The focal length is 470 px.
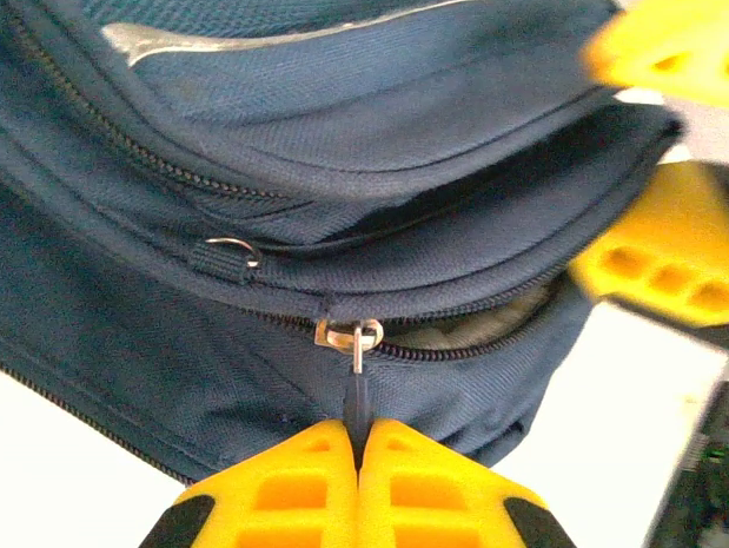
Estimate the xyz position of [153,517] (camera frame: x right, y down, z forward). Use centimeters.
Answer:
(-8.2, 9.5, 17.6)

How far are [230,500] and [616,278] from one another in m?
0.115

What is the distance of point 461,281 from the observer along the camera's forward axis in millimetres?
101

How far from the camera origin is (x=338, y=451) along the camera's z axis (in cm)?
7.7

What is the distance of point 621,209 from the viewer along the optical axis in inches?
4.77

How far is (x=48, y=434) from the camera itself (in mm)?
164

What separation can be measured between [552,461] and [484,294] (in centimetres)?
24.5

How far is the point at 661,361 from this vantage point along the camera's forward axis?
0.383 metres

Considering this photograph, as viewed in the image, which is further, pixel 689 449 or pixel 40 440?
pixel 689 449

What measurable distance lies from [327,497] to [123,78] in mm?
80

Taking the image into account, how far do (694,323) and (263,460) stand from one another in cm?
12.0

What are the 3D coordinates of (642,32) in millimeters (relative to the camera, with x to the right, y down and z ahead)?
(58, -50, 97)

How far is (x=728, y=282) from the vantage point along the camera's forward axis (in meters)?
0.118

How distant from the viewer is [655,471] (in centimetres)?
35.1

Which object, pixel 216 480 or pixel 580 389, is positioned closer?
pixel 216 480

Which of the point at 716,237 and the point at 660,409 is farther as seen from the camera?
the point at 660,409

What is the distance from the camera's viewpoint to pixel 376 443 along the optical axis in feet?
0.262
